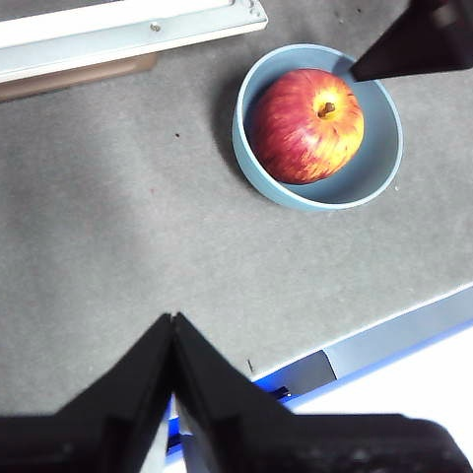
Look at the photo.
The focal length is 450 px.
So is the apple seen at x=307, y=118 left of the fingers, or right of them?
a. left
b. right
b

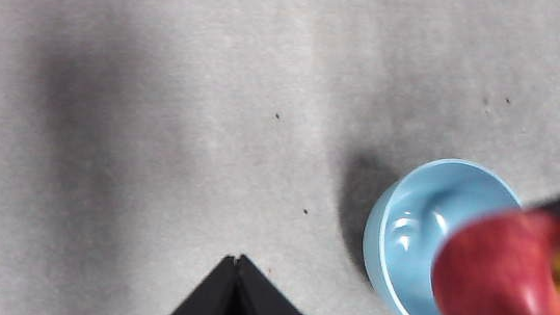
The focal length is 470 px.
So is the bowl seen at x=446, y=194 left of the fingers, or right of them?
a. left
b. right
b

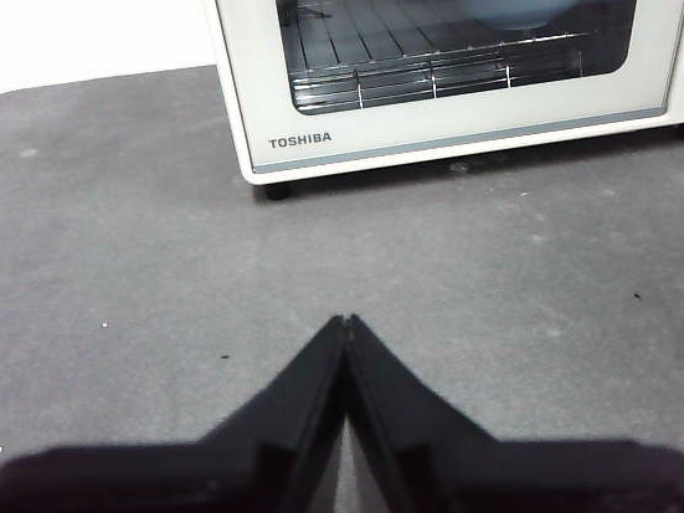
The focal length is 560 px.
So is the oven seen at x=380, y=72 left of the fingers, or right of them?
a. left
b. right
b

